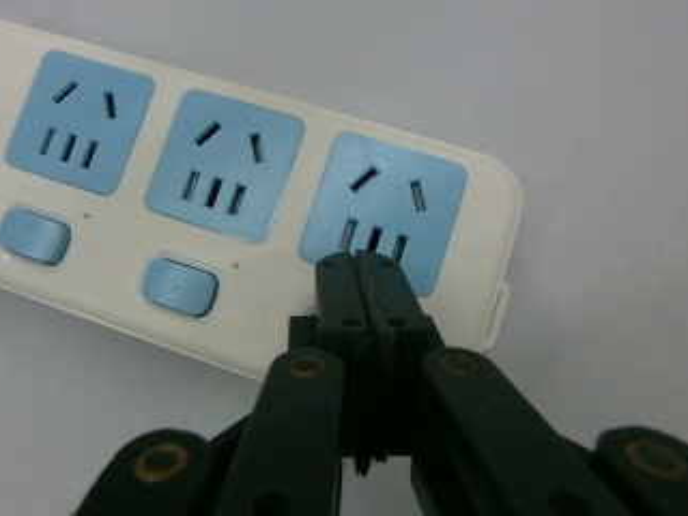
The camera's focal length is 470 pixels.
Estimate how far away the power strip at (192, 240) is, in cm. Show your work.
Physical size: about 6.9 cm
Edges: (163, 344), (237, 86)
Apparent size = sqrt((237 - 163)^2 + (344 - 86)^2) = 268 px
Distance from the camera = focal length * physical size / apparent size = 470 * 6.9 / 268 = 12.1 cm
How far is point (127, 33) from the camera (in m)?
0.159
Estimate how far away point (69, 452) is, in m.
0.143
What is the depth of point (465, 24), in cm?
15.0
